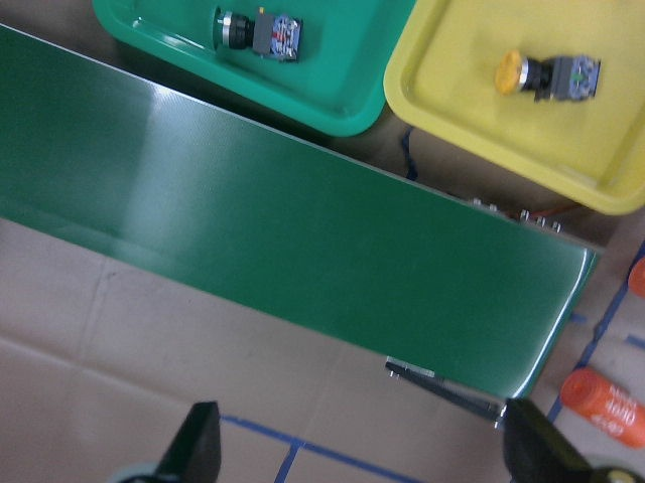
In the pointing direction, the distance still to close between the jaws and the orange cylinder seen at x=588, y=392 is 11.4 in.
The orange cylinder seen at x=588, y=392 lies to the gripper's right.
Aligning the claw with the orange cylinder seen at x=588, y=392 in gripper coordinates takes 9.7 in to the right and 4.7 in down.
